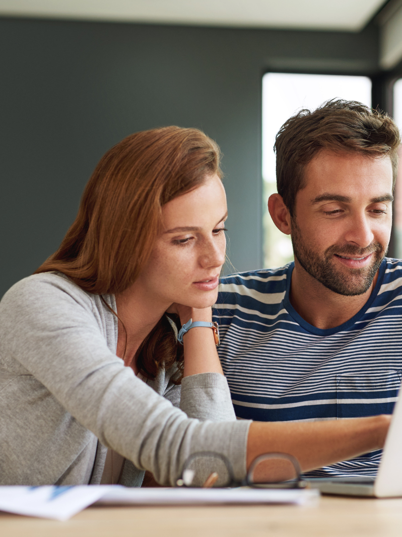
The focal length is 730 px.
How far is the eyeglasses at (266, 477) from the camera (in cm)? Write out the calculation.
Edges: (182, 470), (301, 470)
Physical size ≈ 15.5 cm
Apparent size = 301 - 182 = 119 px
Depth = focal length * physical size / apparent size = 730 * 15.5 / 119 = 95.1 cm
